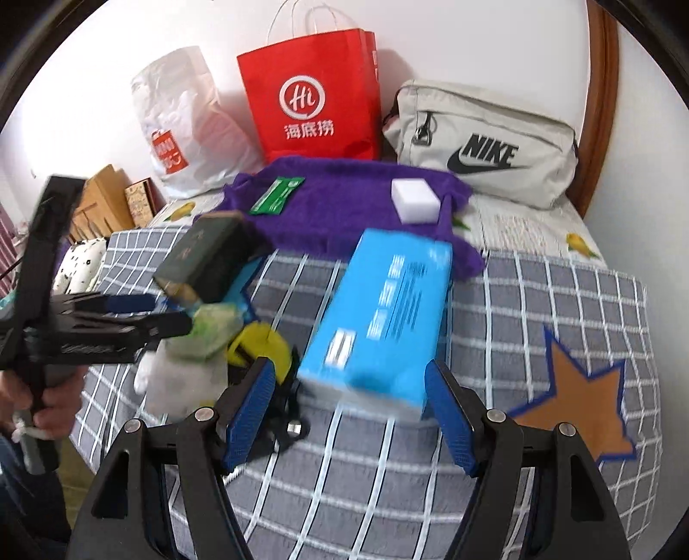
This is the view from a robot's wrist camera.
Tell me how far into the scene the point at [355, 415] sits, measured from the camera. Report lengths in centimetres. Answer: approximately 19.6 centimetres
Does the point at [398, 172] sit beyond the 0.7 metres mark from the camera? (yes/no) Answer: no
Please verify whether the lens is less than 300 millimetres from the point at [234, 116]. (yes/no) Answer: no
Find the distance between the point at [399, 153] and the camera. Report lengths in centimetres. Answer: approximately 42.7 centimetres
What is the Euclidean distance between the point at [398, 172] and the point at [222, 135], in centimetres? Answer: approximately 34.3 centimetres
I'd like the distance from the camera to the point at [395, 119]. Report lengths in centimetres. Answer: approximately 40.2 centimetres
